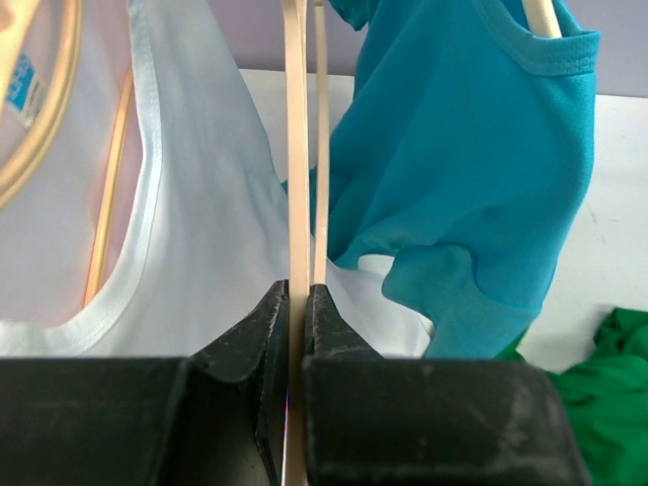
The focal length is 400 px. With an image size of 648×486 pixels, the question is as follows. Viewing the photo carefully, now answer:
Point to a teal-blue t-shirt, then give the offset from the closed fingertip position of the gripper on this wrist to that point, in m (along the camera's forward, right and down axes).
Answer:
(465, 152), offset (0.081, 0.092, -0.072)

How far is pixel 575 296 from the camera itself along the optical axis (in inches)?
21.63

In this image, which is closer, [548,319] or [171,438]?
[171,438]

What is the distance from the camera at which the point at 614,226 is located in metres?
0.590

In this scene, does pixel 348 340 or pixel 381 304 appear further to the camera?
pixel 381 304

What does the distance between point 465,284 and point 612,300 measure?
1.428 feet

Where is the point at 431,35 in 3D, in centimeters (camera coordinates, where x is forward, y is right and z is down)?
(24.2, 7.1, -12.9)

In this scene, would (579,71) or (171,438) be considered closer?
(171,438)

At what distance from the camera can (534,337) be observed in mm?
524

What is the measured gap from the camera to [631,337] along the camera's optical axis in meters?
0.474

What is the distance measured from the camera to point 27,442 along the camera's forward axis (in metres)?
0.031

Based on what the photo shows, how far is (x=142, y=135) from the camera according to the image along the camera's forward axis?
0.763ft

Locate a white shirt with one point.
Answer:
(192, 204)

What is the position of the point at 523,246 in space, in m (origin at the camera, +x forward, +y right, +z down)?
(0.208, 0.109, 0.000)

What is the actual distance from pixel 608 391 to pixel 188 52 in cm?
51.2

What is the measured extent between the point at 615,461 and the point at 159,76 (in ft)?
1.720

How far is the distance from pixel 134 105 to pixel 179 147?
0.153 feet

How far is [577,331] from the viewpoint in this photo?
533 mm

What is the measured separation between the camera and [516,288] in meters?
0.222

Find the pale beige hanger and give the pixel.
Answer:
(296, 152)
